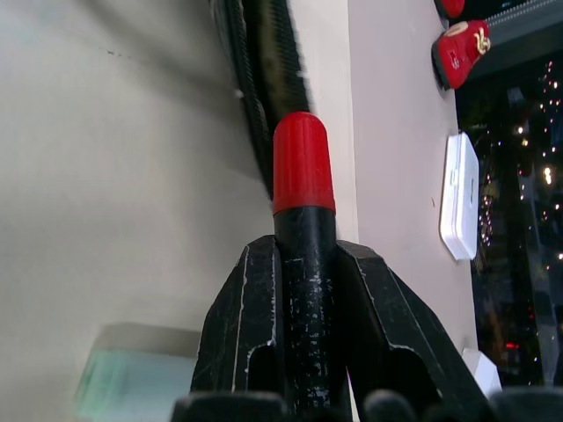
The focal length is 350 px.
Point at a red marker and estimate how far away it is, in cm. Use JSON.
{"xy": [304, 163], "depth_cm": 9.5}
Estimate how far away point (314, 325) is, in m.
0.075
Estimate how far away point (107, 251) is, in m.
0.143
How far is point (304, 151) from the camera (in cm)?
9.6
